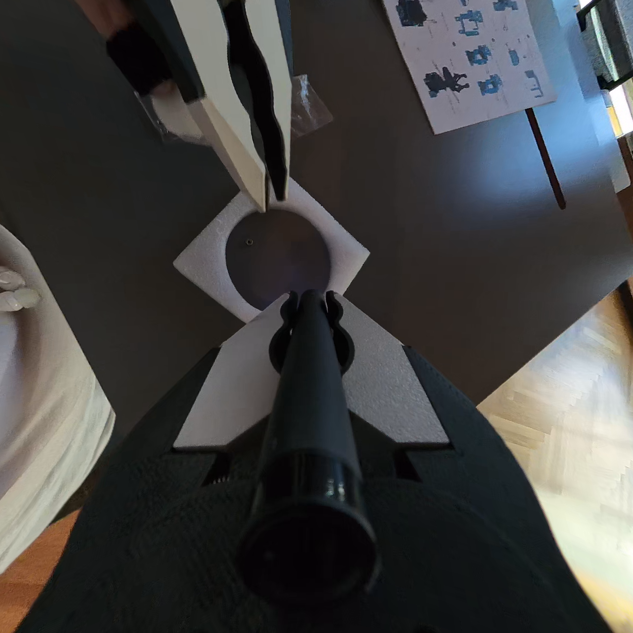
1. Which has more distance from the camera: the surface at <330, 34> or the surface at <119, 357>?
surface at <330, 34>
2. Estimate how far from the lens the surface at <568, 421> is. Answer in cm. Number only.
206.0
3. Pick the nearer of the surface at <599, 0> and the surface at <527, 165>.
surface at <527, 165>
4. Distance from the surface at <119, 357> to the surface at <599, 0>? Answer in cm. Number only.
267.4
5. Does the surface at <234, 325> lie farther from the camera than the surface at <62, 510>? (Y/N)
N
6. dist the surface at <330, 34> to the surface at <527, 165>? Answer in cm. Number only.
30.7
